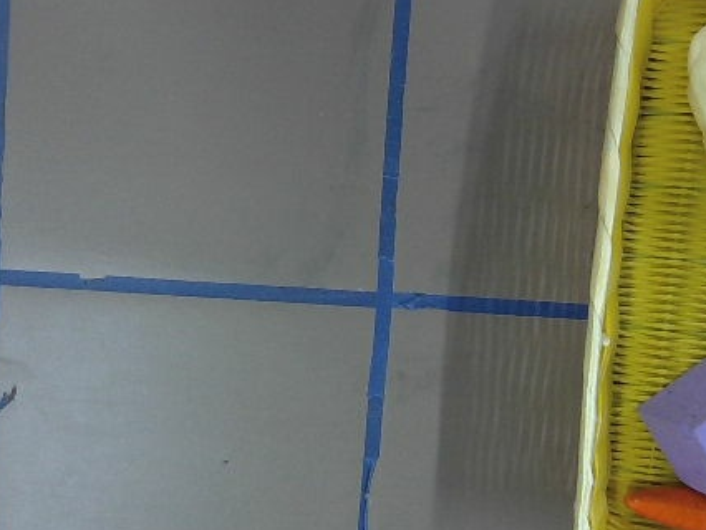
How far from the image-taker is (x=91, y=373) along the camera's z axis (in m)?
0.471

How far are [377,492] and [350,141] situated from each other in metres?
0.220

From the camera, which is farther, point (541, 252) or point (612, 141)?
point (541, 252)

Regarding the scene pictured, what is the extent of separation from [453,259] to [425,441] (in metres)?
0.116

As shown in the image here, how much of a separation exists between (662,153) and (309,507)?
309 millimetres

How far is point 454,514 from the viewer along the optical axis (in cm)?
48.5

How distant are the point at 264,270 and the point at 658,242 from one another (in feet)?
0.796

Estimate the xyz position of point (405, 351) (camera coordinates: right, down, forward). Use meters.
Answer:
(0.033, 0.054, 0.480)

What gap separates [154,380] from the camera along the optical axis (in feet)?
1.551

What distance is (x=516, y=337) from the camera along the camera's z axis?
1.585 feet

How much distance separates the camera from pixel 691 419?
1.382 ft

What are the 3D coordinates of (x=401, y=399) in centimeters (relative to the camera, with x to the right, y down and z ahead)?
(3.1, 8.5, 48.1)

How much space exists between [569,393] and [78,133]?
13.50 inches

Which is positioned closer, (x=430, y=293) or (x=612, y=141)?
(x=612, y=141)

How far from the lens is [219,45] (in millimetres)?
467

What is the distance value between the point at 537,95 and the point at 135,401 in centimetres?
31.2

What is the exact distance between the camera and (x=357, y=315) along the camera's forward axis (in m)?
0.477

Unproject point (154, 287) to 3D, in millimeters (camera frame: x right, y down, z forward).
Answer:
(-122, 14, 471)

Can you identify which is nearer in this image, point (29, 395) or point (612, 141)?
point (612, 141)

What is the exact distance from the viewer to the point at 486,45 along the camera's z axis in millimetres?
475

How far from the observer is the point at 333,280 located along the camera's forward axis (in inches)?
18.73
